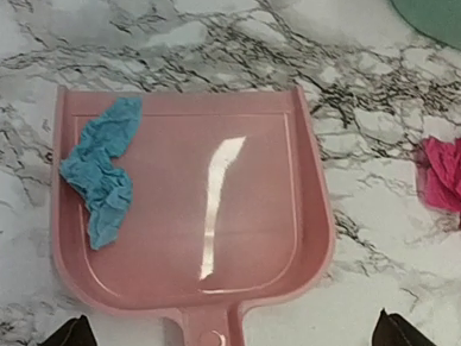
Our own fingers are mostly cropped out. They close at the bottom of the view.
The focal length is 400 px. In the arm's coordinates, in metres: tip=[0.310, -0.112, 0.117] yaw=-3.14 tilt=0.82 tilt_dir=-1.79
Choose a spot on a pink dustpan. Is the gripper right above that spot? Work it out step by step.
Pink dustpan: pixel (227, 232)
Spot straight below the gripper: (193, 316)
Offset right in the picture ≈ 0.022 m
Offset up in the picture ≈ 0.043 m
Picture right, in the arm's axes = (cos(yaw), sin(yaw)) = (cos(-3.14), sin(-3.14)) = (-1.000, -0.002)
Picture up, in the arm's axes = (-sin(yaw), cos(yaw)) = (0.002, -1.000)
Move = offset right * picture right + offset up * picture up = 0.022 * (-1.000, -0.002) + 0.043 * (0.002, -1.000) = (-0.022, -0.043) m
Target = tip + move = (0.310, -0.112) + (-0.022, -0.043) = (0.288, -0.155) m
Length of the move = sqrt((-0.022)^2 + (-0.043)^2) = 0.048 m
Lined up (within 0.02 m)? 0.048 >= 0.02, so no
